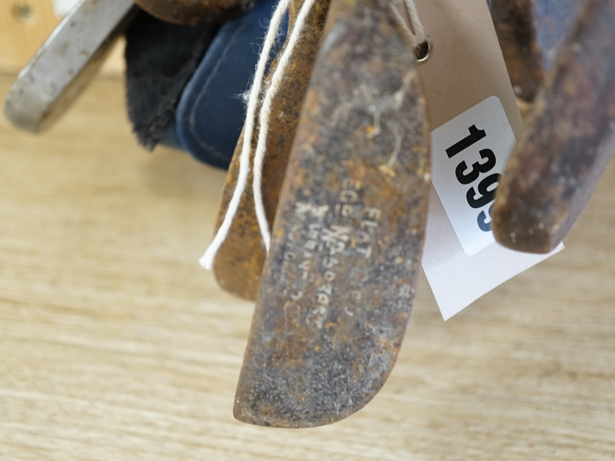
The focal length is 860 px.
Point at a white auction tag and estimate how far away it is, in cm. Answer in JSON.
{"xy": [471, 169], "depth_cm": 26.3}
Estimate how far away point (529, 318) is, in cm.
33.8
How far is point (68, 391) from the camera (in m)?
0.315
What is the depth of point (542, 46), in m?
0.292
